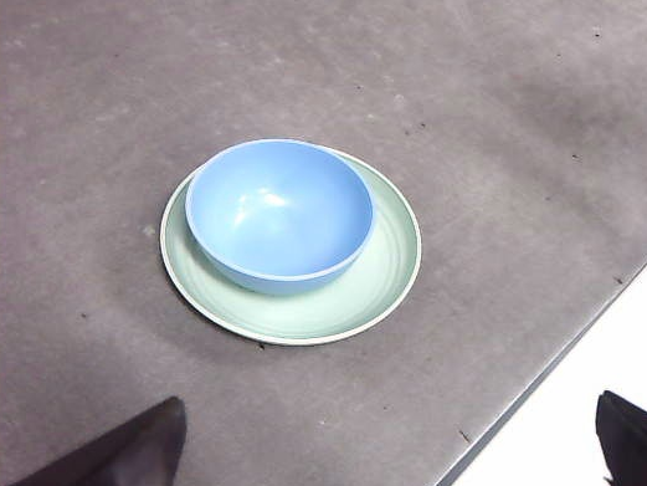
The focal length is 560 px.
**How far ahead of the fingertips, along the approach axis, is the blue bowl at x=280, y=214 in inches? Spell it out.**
fourteen inches

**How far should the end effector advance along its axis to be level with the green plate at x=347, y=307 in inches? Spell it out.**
twelve inches

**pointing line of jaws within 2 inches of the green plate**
no

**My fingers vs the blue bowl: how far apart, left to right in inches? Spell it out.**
four inches to the left

